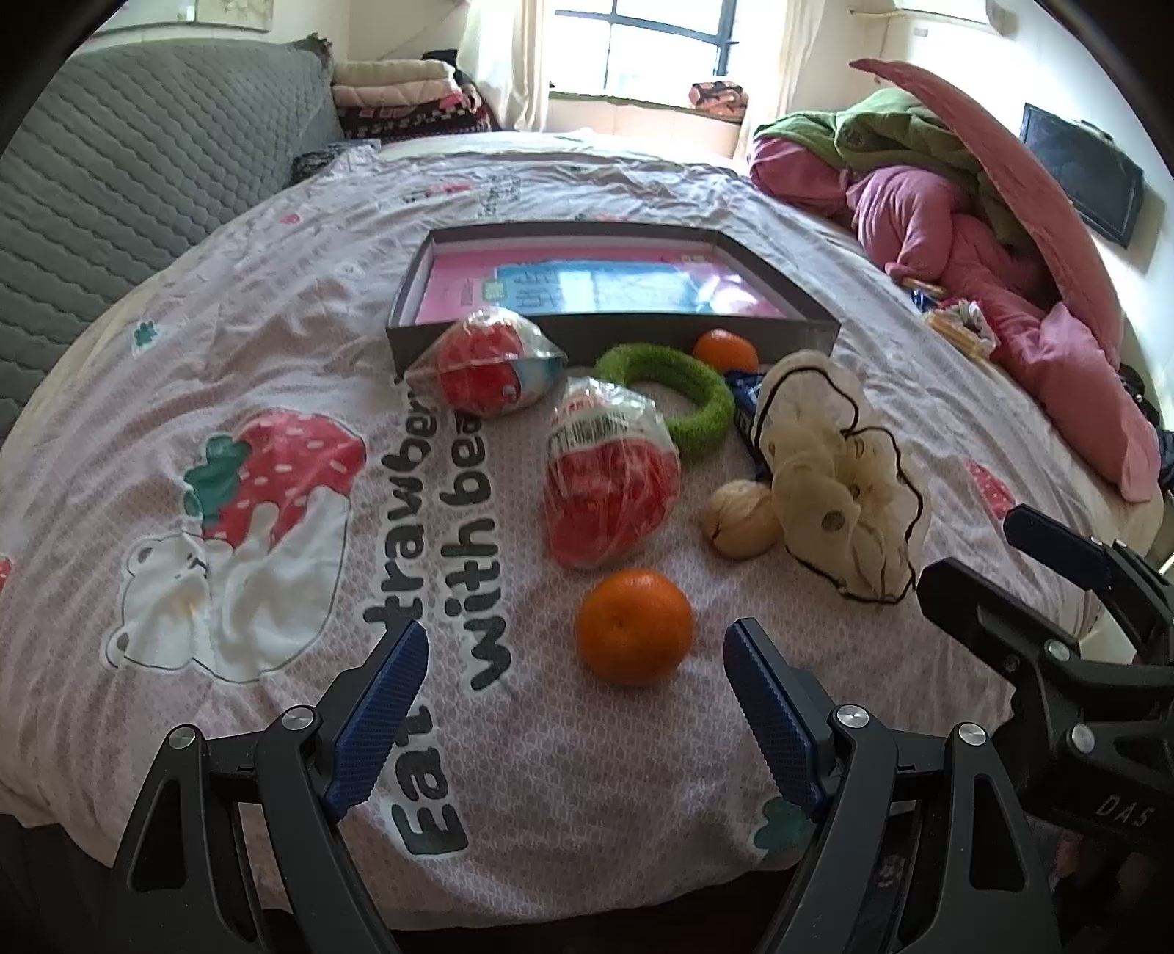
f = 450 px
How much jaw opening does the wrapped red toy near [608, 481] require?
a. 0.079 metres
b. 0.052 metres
b
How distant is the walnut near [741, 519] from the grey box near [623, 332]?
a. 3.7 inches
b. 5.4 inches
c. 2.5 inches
b
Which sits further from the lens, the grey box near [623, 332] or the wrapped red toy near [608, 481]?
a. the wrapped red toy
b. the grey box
b
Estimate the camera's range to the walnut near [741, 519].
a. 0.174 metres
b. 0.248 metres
a
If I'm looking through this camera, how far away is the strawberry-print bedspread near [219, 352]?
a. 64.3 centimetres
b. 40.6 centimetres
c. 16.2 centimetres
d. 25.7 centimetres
d
